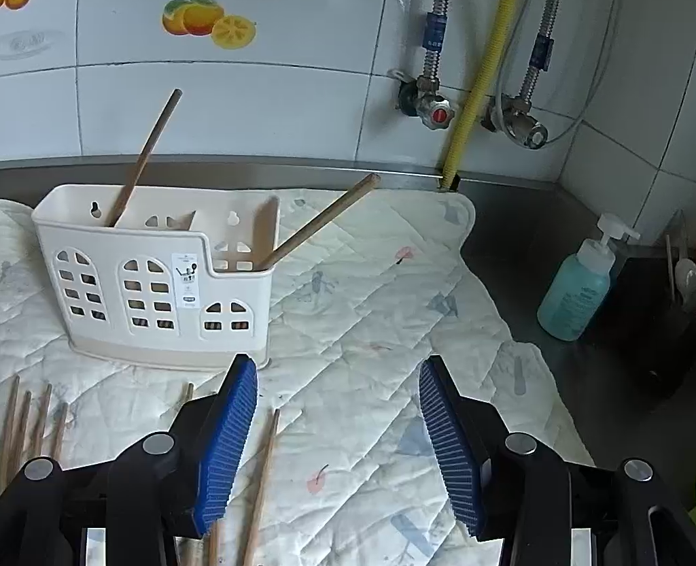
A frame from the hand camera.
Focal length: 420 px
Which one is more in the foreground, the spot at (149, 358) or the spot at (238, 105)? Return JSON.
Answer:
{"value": "spot at (149, 358)"}
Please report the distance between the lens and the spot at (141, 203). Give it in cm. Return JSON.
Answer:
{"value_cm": 30.7}
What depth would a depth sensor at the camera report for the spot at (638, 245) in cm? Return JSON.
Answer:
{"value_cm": 45.5}
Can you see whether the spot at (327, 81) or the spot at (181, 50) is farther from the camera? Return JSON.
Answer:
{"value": "spot at (327, 81)"}
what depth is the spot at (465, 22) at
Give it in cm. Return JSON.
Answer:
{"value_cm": 39.9}
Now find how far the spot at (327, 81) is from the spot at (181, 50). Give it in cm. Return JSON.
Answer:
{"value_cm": 16.3}
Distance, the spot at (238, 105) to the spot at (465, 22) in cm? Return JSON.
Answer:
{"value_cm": 27.6}
